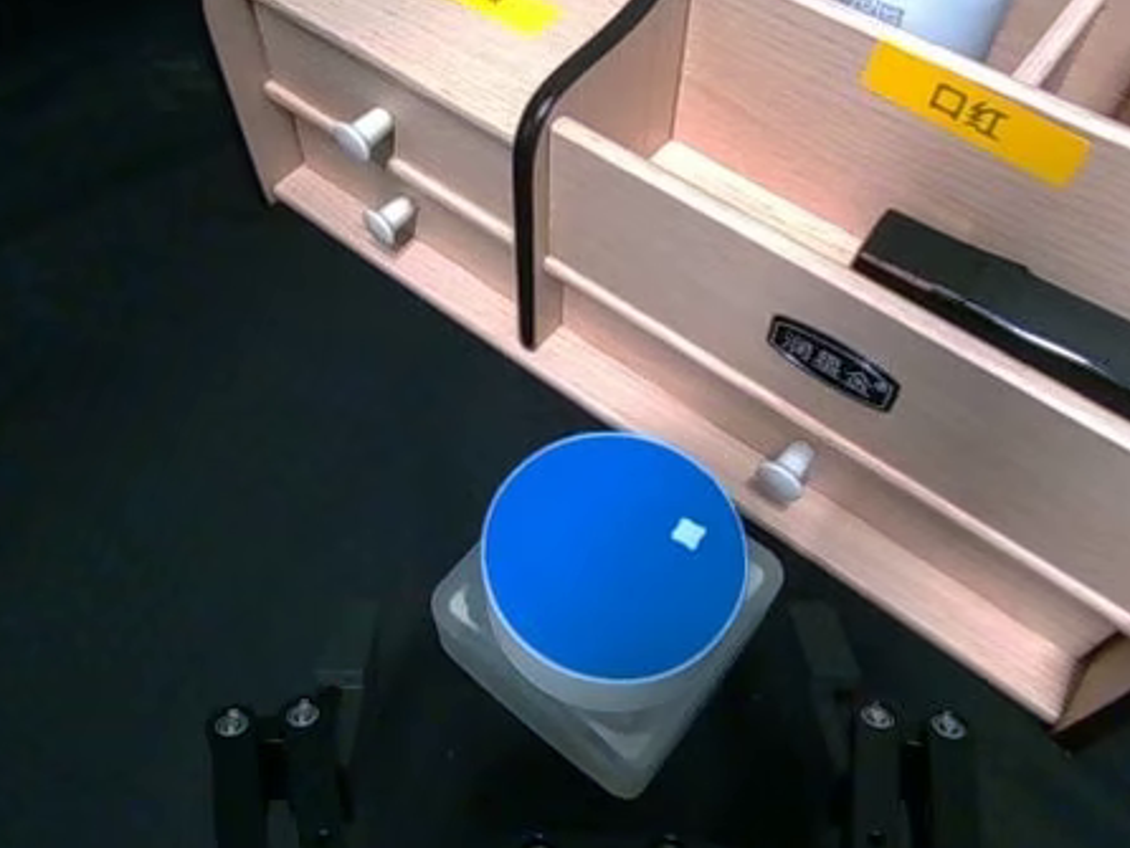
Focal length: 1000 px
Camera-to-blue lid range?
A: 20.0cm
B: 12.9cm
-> A
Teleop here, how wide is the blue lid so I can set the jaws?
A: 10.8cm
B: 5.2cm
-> B
